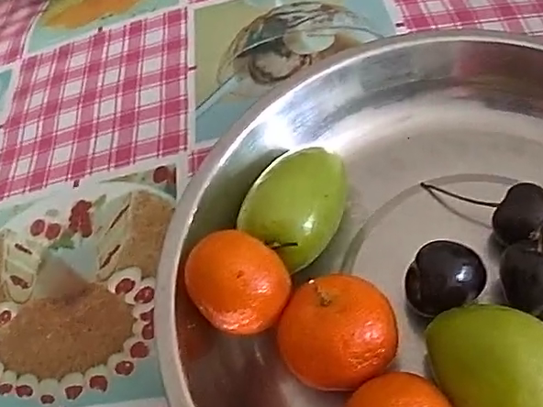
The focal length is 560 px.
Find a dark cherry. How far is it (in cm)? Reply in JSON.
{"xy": [446, 273], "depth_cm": 19.3}
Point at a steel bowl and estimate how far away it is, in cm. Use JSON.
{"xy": [466, 112], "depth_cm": 25.2}
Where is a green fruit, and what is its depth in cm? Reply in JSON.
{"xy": [502, 364], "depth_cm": 16.6}
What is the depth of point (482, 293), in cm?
21.5
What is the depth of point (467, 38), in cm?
23.9
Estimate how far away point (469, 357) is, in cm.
17.2
